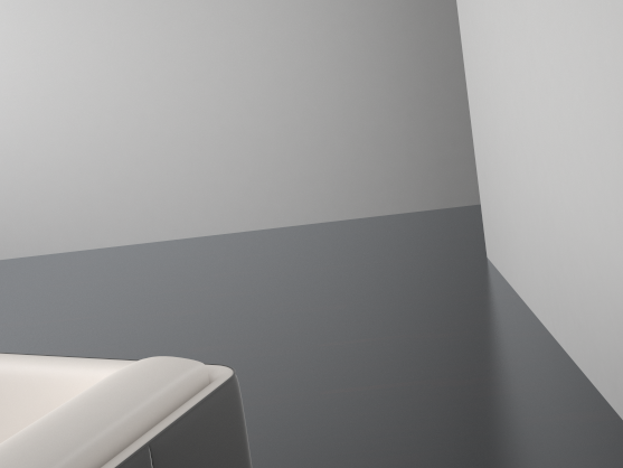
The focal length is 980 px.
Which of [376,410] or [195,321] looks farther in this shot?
[195,321]

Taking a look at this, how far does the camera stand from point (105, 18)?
21.2 feet

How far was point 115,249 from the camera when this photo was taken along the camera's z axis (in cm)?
669

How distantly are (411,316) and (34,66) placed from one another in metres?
3.39

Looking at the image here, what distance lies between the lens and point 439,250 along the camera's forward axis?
5651mm

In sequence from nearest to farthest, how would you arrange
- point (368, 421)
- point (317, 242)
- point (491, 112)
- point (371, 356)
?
point (368, 421) < point (371, 356) < point (491, 112) < point (317, 242)

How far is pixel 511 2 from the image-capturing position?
3.85 meters

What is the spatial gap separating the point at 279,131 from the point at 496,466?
390cm

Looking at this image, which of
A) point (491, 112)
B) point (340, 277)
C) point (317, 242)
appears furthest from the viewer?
point (317, 242)

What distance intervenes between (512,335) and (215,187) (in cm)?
303

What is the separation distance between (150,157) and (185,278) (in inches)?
51.0

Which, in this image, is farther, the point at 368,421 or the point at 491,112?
the point at 491,112

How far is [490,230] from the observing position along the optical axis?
515 centimetres

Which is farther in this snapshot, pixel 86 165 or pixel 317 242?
pixel 86 165

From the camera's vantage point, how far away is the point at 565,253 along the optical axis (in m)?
3.65

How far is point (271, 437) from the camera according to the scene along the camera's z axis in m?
3.41

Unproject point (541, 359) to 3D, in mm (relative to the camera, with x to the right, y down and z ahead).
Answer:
(844, 452, 3844)

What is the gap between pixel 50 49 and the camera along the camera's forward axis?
649 cm

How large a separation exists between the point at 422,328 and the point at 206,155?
9.03ft

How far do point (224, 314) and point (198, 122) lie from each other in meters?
2.09

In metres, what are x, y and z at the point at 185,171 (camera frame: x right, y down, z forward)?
(-0.86, -0.42, 6.67)

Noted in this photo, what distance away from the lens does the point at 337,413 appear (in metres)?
3.55

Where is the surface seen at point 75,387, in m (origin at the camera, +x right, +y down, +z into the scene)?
(-0.53, 0.34, 2.23)
